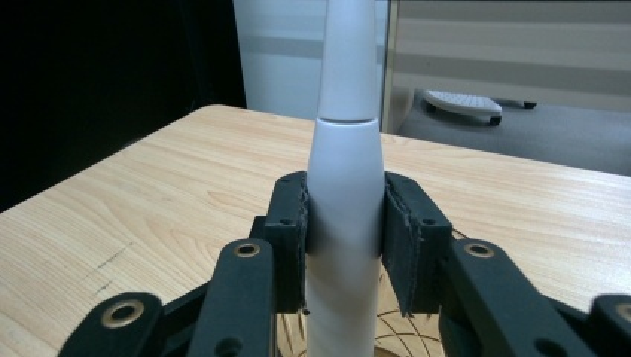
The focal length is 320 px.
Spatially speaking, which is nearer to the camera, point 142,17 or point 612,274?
point 612,274

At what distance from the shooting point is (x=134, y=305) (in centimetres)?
5.7

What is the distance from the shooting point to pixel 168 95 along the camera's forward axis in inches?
56.23

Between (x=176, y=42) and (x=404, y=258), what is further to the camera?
(x=176, y=42)

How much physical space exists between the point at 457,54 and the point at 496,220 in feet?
3.682

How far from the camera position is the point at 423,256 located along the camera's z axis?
73mm

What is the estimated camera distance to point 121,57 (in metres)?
1.219

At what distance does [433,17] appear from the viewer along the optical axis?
1.159 m

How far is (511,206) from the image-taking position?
280 mm

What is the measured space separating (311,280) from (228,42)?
131.0 cm

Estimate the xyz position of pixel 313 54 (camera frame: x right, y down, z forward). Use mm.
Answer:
(-7, -532, 1386)

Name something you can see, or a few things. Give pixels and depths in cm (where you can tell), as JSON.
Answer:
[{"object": "white electric toothbrush", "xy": [343, 185], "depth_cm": 8.7}, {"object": "glass cup", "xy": [387, 338]}]

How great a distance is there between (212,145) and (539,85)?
122.4cm

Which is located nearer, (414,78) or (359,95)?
(359,95)

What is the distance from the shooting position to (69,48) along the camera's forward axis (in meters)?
1.082

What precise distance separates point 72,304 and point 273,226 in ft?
0.730

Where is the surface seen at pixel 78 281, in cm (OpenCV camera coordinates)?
(-17.1, 7.5, 23.1)

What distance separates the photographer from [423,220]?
0.074 m
